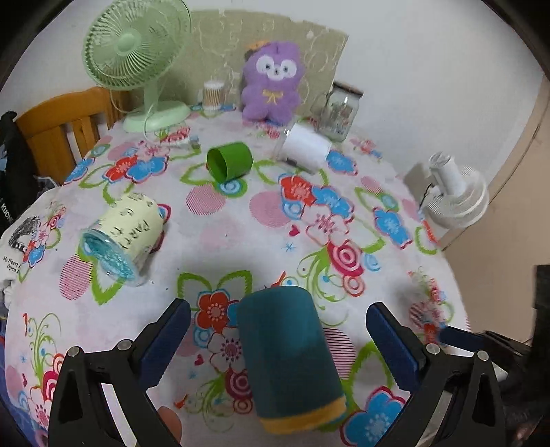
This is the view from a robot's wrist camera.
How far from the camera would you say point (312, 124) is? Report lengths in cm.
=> 48.6 centimeters
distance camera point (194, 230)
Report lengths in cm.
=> 22.9 centimeters
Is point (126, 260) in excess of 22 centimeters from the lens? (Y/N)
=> N
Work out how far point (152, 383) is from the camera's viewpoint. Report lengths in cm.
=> 6.0 centimeters
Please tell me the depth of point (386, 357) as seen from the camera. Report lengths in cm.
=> 8.0 centimeters
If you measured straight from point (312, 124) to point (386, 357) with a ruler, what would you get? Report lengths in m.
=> 0.540 meters
